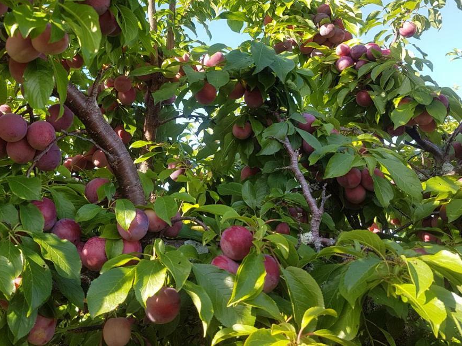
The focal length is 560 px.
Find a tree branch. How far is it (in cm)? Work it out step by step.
Location: (308, 198)
Edges: (286, 137), (325, 244)
Apparent span = √((325 - 286)² + (244 - 137)²) = 114 px
True span ≈ 16.1 cm
Depth = focal length · true span / apparent span = 560 · 16.1 / 114 = 79.1 cm
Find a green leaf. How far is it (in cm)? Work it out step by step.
Location: (35, 280)
Edges: (30, 250), (38, 310)
Apparent span = √((38 - 30)² + (310 - 250)²) = 61 px
True span ≈ 6.8 cm
Depth = focal length · true span / apparent span = 560 · 6.8 / 61 = 62.4 cm
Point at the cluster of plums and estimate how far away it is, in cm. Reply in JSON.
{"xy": [23, 136], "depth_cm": 77.5}
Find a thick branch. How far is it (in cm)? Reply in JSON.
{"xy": [73, 95], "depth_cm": 80.6}
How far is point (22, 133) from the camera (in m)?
0.77
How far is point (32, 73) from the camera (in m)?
0.65
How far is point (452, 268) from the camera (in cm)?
57.4
